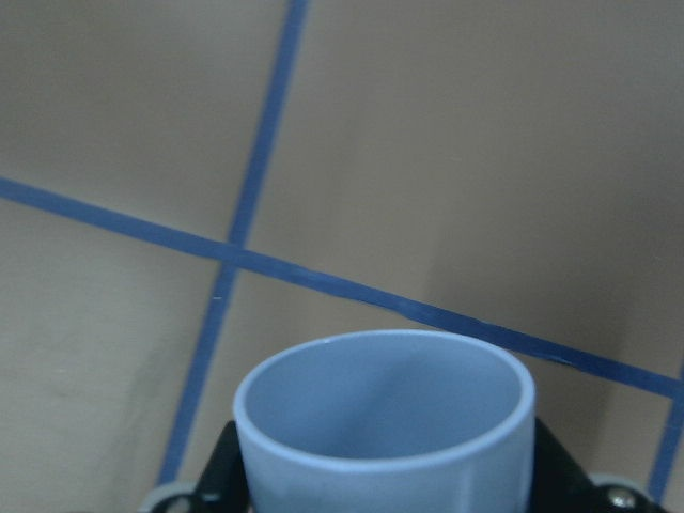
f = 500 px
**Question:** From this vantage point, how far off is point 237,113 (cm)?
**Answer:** It's roughly 24.5 cm from the lens.

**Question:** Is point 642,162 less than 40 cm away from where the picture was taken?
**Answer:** Yep

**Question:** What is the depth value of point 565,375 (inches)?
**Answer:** Approximately 9.7 in.

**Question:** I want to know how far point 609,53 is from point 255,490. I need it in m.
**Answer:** About 0.253 m.

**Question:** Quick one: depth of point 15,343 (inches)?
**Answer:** It's about 9.7 in away.

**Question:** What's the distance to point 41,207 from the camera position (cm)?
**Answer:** Around 24.6 cm.

